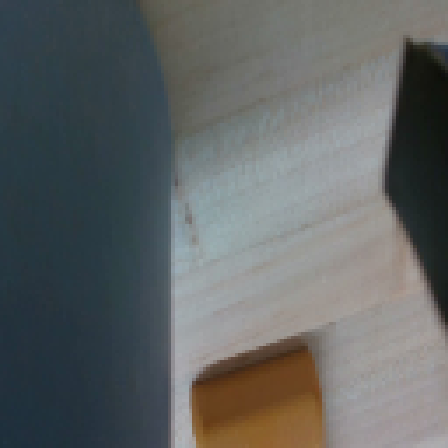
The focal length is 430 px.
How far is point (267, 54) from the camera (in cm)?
10.9
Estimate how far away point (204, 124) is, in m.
0.114
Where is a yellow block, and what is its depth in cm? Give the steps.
Location: (260, 400)
Opposite edges: (194, 397), (320, 397)
Span in the image = 320 - 194 = 126 px
Real span ≈ 4.4 cm
Depth = focal length * real span / span in the image = 430 * 4.4 / 126 = 15.0 cm
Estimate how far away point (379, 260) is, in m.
0.145
